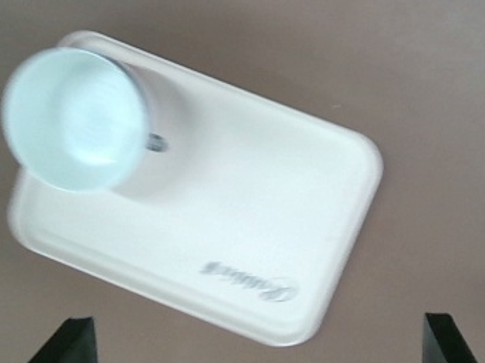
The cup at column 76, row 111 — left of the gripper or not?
Yes.
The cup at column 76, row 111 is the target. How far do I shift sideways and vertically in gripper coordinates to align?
0.185 m left, 0.039 m up.
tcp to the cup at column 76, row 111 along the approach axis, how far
0.323 m.
